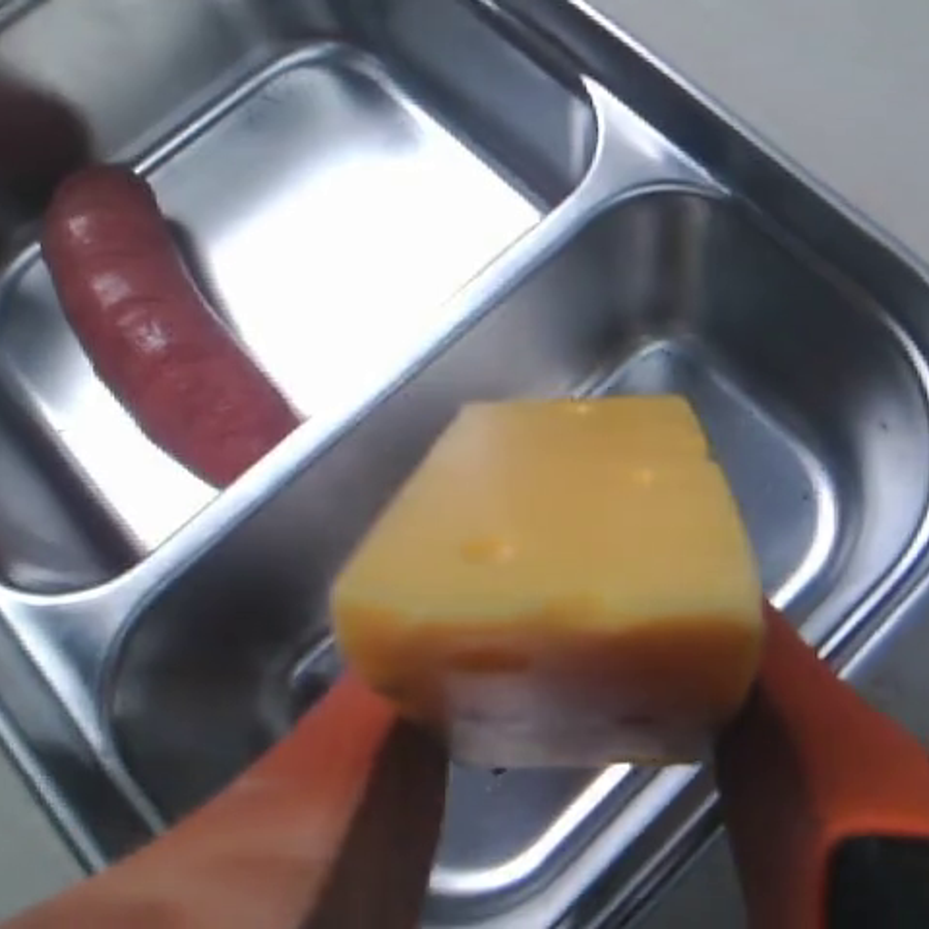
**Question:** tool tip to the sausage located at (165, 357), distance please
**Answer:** about 13.4cm

